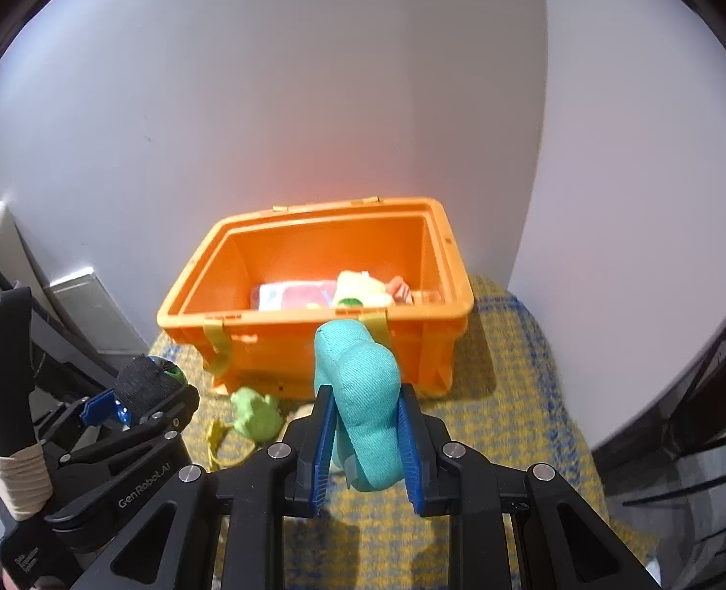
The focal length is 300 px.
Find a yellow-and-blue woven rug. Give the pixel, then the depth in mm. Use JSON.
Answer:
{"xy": [507, 406], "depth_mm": 289}

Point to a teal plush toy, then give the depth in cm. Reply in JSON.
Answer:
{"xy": [366, 402], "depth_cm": 10.5}

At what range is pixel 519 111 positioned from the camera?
12.23 inches

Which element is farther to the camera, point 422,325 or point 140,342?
point 140,342

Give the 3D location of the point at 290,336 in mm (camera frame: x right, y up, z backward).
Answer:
(-61, -35, -245)

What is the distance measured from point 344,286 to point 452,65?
320 millimetres

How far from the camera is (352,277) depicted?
0.362m

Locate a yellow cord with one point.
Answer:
(214,440)

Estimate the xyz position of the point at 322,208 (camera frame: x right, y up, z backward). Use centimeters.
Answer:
(-5.1, 10.9, -36.2)

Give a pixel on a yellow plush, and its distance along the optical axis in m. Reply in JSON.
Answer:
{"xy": [361, 290], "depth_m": 0.345}

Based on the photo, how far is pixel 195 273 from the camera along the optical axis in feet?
1.011

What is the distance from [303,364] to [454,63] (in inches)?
15.81

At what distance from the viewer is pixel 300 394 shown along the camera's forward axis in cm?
32.6

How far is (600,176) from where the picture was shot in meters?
0.223

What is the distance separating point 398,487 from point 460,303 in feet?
0.610

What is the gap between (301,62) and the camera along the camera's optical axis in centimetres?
28.3

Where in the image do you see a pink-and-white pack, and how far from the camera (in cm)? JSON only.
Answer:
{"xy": [295, 295], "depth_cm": 42.2}

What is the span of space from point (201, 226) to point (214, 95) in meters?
0.224

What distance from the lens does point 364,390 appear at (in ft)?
0.344

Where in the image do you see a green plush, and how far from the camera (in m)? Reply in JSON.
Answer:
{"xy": [256, 414], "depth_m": 0.279}

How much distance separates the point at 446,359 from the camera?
30.1 cm

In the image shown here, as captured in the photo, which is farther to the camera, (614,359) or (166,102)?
(166,102)

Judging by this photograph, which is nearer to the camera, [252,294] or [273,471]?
[273,471]
